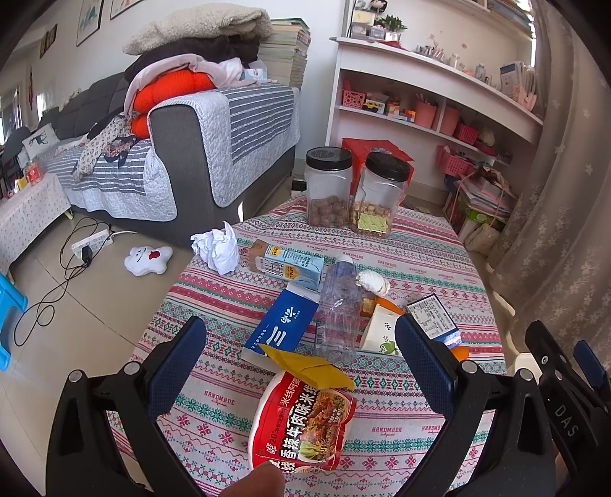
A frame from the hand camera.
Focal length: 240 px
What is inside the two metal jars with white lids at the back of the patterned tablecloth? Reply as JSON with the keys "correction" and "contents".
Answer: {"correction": "The jars are clear, not metal, and their lids are dark, not white.", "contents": "One holds round brown items and the other holds brown items with something yellowish."}
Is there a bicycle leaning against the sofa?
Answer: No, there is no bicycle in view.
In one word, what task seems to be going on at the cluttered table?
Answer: Tidying
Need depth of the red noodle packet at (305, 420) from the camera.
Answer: 16.7 centimeters.
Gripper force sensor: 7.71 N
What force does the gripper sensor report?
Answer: The gripper sensor reports a force of 7.71 N.
